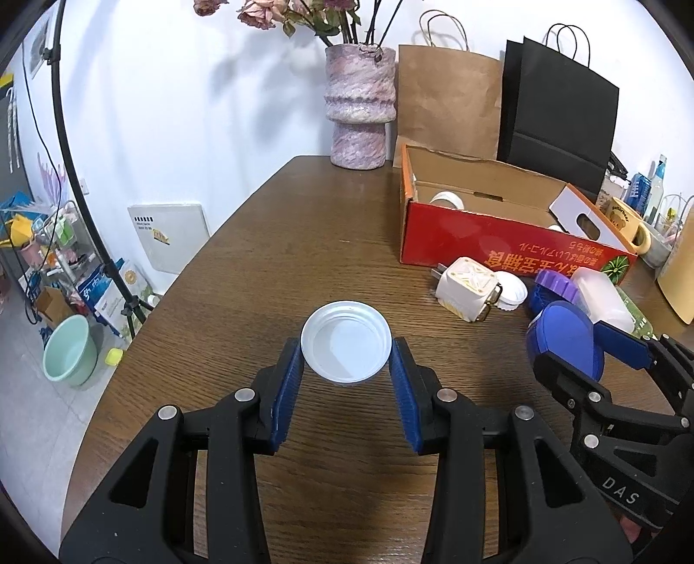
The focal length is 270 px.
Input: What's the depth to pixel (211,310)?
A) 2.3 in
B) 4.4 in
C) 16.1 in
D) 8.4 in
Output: D
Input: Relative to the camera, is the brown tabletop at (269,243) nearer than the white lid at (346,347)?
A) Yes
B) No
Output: B
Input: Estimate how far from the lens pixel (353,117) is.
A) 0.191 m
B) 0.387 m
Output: B
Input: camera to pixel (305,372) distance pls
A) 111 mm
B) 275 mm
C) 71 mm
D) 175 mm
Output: D
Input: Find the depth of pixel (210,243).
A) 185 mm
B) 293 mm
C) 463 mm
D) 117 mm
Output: B
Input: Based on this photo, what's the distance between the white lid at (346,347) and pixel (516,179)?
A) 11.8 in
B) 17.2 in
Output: B
